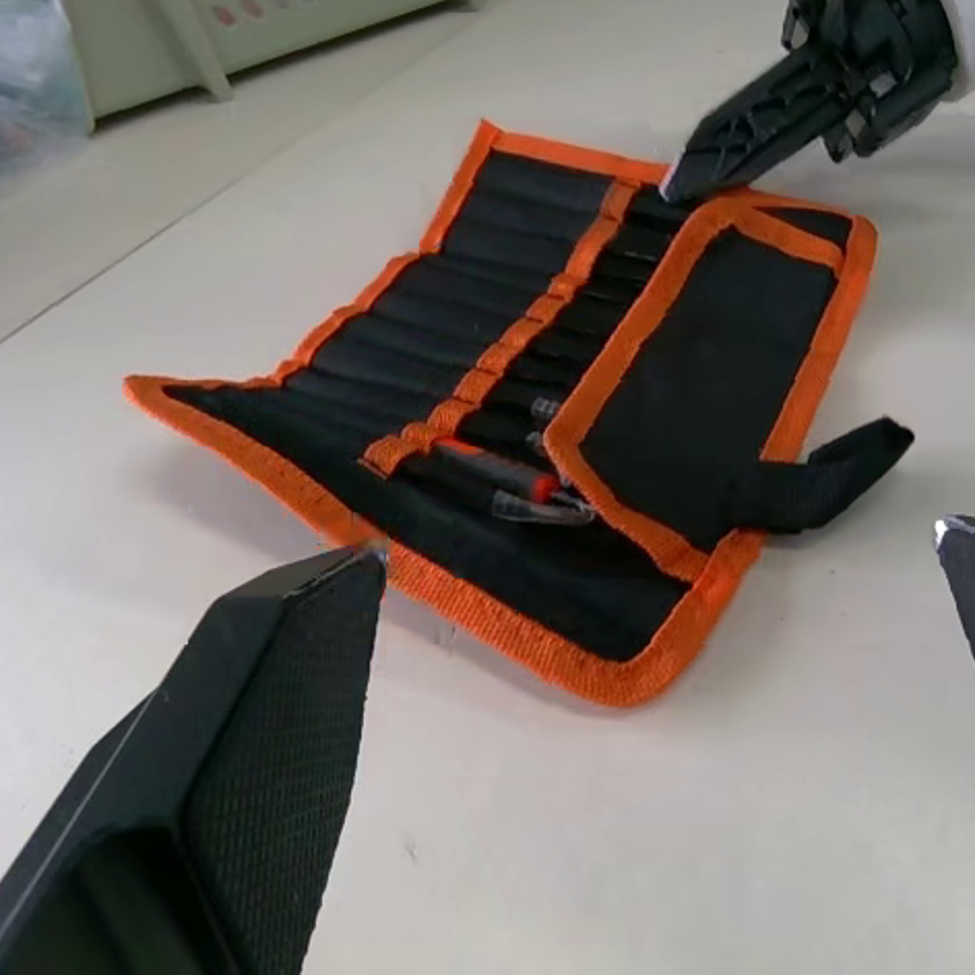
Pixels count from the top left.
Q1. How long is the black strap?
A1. I'd put the black strap at 0.049m.

